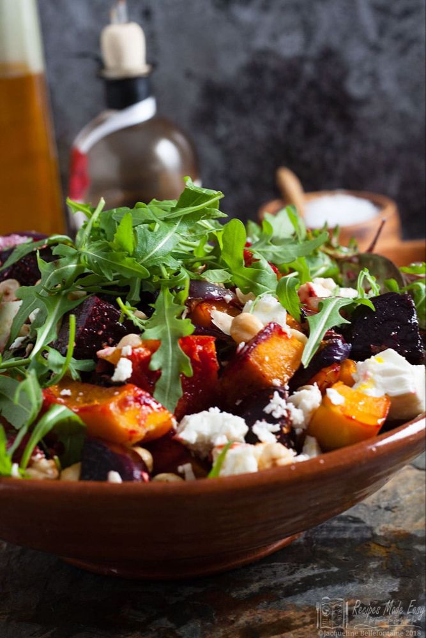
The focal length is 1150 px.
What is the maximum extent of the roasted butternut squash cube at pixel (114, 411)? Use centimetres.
Around 5 cm, longest side.
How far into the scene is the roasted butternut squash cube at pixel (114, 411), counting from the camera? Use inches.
Roughly 15 in from the viewpoint.
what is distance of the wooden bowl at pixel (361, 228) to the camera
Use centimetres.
68 cm or so.
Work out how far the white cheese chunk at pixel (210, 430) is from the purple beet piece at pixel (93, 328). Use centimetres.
Approximately 6 cm.
